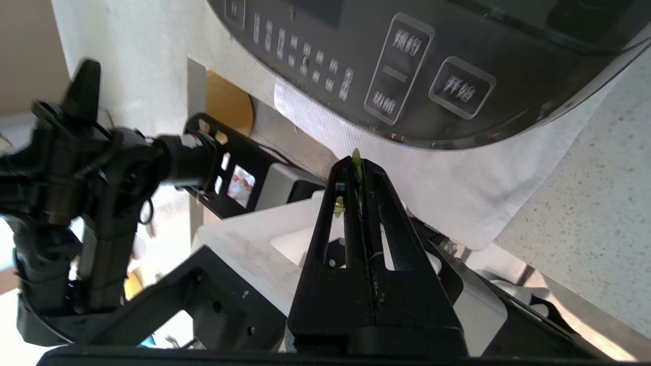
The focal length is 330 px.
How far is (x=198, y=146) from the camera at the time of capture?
0.554 m

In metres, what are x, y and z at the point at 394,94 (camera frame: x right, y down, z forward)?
(0.031, -0.042, 0.152)

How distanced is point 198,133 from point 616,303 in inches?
23.76

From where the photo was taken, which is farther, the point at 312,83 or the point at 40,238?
the point at 40,238

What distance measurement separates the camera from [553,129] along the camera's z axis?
0.921ft

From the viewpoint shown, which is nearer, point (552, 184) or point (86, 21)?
point (552, 184)

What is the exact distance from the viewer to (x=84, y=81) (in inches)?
15.26

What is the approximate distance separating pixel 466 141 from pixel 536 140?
0.636 feet

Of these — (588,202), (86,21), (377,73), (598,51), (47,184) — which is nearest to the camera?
(598,51)

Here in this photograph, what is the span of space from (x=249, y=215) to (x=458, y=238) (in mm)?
237

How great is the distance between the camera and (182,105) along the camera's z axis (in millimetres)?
661

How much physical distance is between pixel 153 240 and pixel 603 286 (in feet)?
3.524

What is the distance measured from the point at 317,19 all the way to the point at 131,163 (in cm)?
40.5

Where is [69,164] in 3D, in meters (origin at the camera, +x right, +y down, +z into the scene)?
(-0.323, -0.024, 0.407)

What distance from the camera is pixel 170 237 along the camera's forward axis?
0.933 m

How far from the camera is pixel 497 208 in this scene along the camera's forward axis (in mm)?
334

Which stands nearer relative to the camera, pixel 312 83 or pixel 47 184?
pixel 312 83

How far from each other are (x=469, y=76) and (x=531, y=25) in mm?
26

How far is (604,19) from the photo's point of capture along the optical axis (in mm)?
99

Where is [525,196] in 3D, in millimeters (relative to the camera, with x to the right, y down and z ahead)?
(190, 12, 314)

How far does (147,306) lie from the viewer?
0.772ft

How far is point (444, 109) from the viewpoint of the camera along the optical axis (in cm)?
14.1

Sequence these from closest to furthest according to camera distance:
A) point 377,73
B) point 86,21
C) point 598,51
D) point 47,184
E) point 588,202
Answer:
point 598,51
point 377,73
point 588,202
point 47,184
point 86,21
